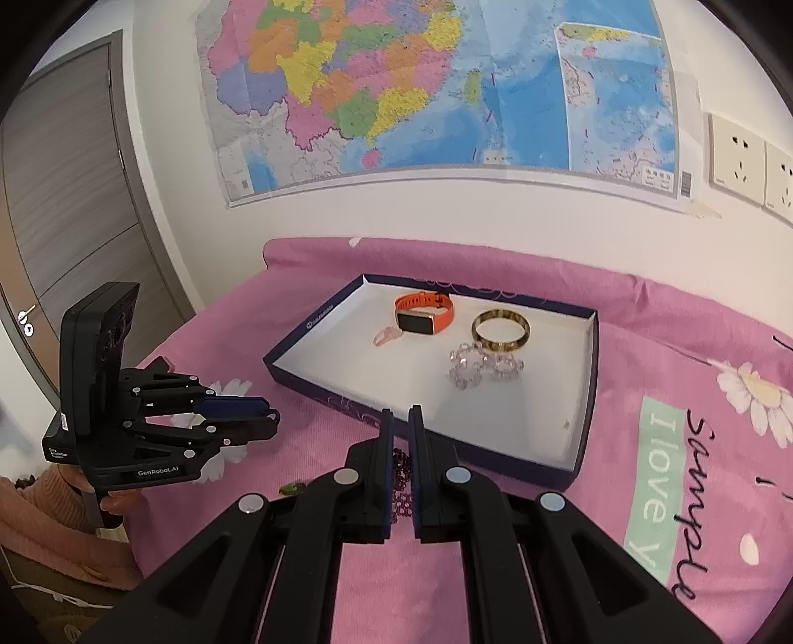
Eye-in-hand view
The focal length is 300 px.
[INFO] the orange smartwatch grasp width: 2.5 in
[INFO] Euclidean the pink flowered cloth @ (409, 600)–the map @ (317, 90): 24.1 in
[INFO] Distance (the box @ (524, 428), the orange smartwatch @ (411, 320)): 6.4 in
